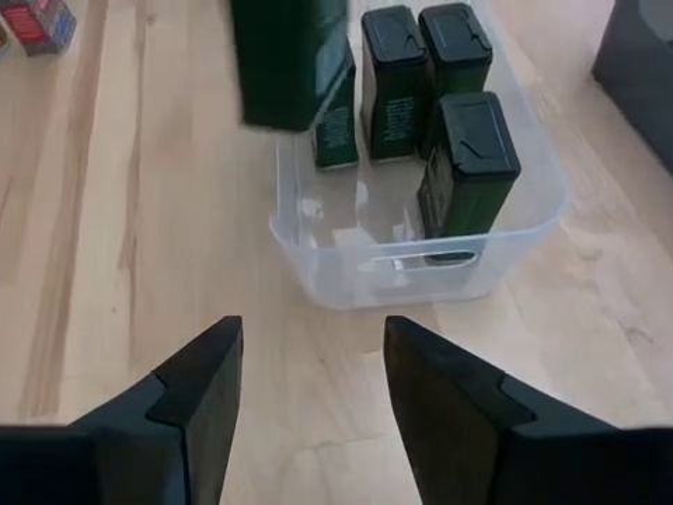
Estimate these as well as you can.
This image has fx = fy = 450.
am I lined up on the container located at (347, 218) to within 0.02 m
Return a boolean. False
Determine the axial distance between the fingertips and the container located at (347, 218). 0.207 m.
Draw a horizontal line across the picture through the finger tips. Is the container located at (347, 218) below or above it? Above.
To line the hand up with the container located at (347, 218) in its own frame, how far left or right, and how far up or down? 0.042 m right and 0.032 m down.
